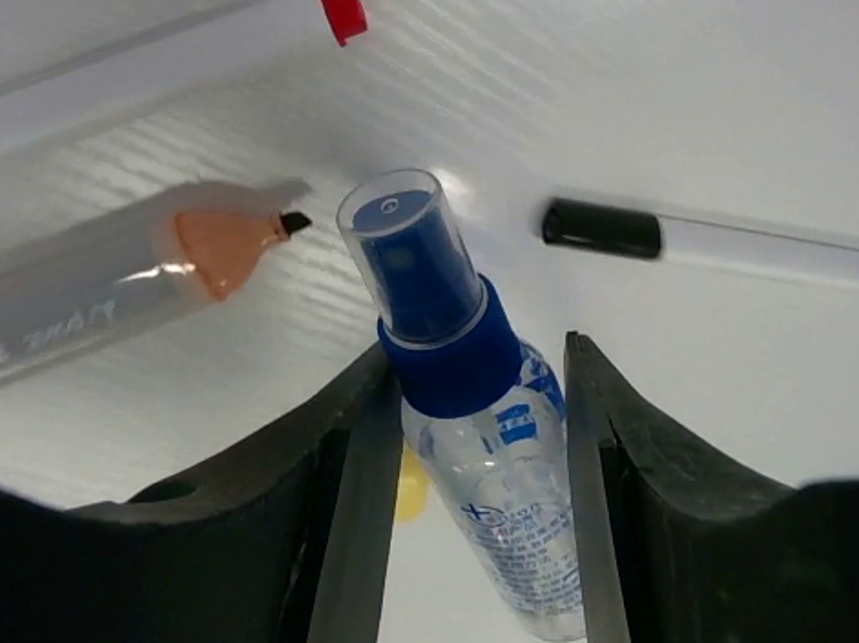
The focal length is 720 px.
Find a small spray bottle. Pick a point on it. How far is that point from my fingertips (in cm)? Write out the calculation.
Where the fingertips would meet: at (485, 348), depth ≈ 14.9 cm
Small spray bottle: at (480, 394), depth ≈ 13.2 cm
Forward = object depth - fingertip depth = 13.2 - 14.9 = -1.7 cm
Right of the fingertips ≈ 0.0 cm
Down from the fingertips ≈ 0.6 cm
Distance = √(forward² + right² + down²) = √((-1.7)² + 0.0² + 0.6²) = 1.8 cm
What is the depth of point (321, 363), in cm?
19.9
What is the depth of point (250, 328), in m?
0.187
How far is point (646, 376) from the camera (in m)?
0.234
